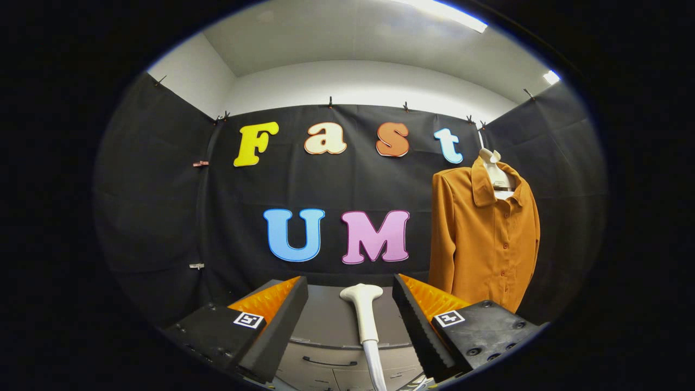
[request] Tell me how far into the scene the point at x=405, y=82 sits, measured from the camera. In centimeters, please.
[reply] approximately 110.8 cm
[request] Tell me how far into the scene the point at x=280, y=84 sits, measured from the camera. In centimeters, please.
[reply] approximately 104.6 cm
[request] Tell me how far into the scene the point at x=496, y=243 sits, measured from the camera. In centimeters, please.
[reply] approximately 34.9 cm
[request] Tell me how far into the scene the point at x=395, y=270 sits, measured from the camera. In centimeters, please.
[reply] approximately 88.1 cm
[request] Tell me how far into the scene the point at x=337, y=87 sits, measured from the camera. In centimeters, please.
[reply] approximately 106.0 cm
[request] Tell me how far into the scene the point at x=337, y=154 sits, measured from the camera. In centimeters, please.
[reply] approximately 96.7 cm
